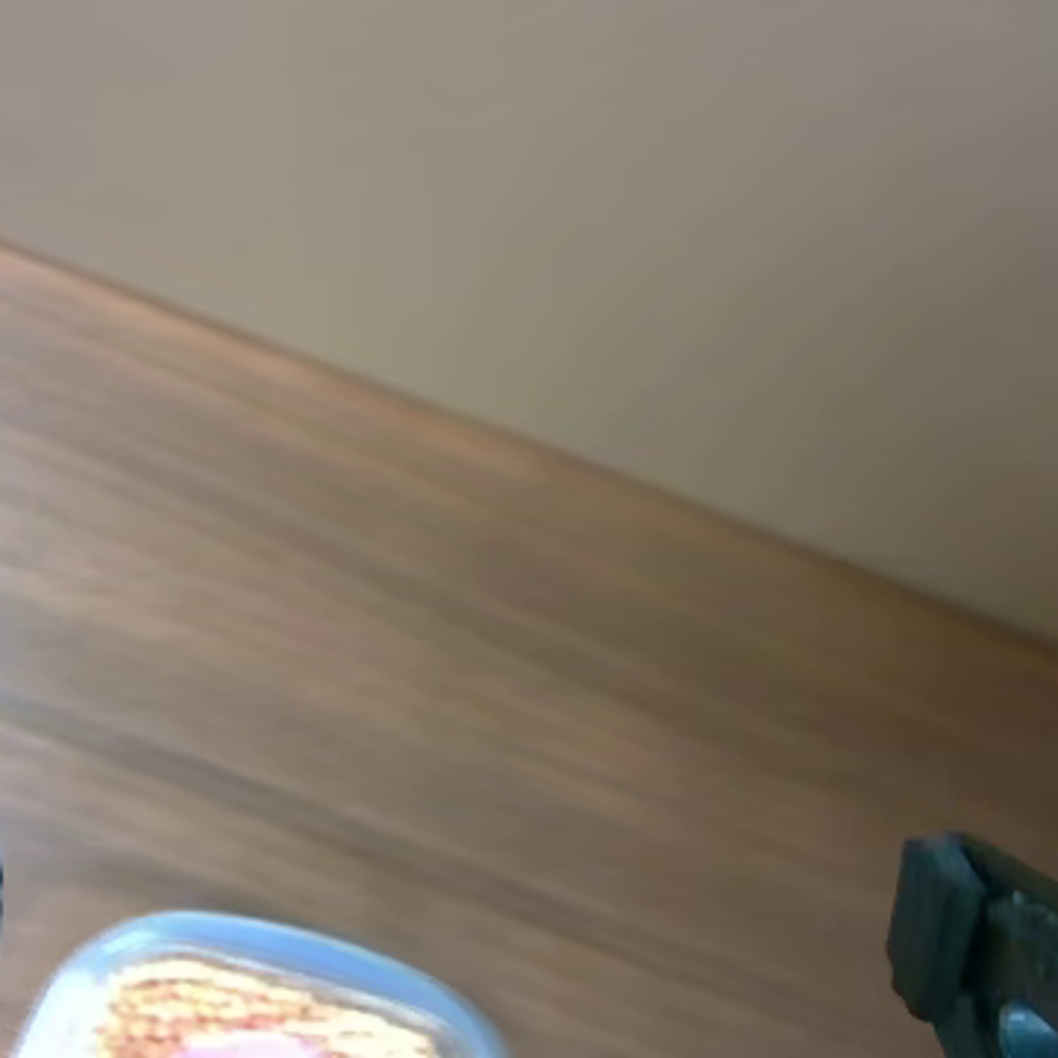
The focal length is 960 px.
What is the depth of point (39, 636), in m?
0.42
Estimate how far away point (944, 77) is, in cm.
31.9
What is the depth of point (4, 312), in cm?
48.9
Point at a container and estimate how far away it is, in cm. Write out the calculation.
Pixel: (142, 974)
Endpoints: (51, 984), (439, 984)
Span in the image = 439 - 51 = 388 px
Real span ~ 12.9 cm
Depth = focal length * real span / span in the image = 960 * 12.9 / 388 = 31.9 cm
